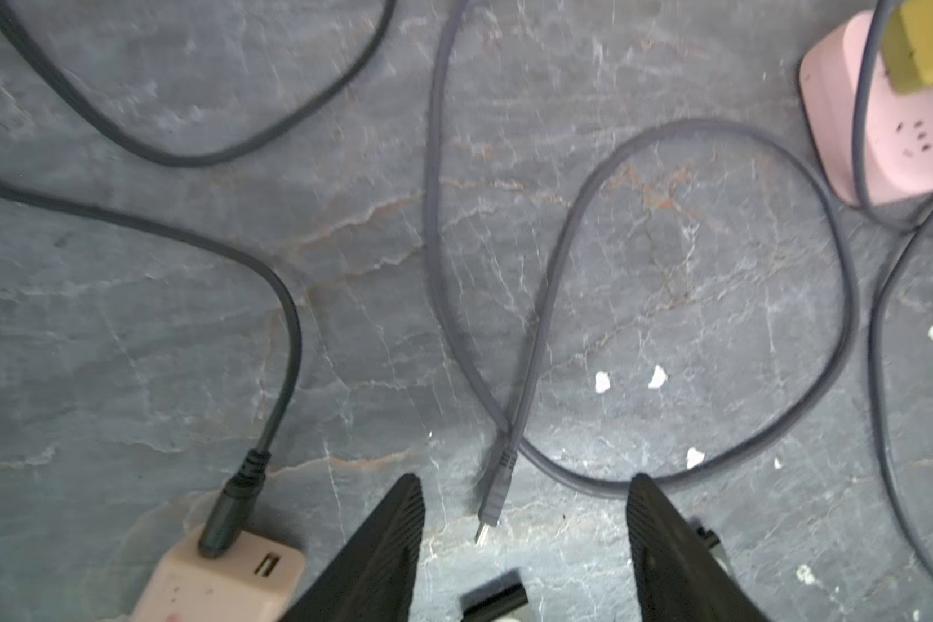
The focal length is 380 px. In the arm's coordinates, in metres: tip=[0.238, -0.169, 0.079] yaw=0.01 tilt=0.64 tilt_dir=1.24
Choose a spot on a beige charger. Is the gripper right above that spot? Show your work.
Beige charger: pixel (222, 584)
Going straight down, the gripper lands at: (480, 426)
Gap right in the picture: about -0.084 m
Gap up in the picture: about -0.035 m
Picture right, in the arm's axes = (cos(yaw), sin(yaw)) = (cos(0.01), sin(0.01)) = (1.000, 0.010)
Picture up, in the arm's axes = (-sin(yaw), cos(yaw)) = (-0.010, 1.000)
Move = gap right * picture right + gap up * picture up = -0.084 * (1.000, 0.010) + (-0.035) * (-0.010, 1.000) = (-0.084, -0.036) m
Target = tip + move = (0.238, -0.169) + (-0.084, -0.036) = (0.154, -0.205) m
Length of the move = sqrt((-0.084)^2 + (-0.036)^2) = 0.091 m
Lined up (within 0.02 m)? 0.091 >= 0.02, so no
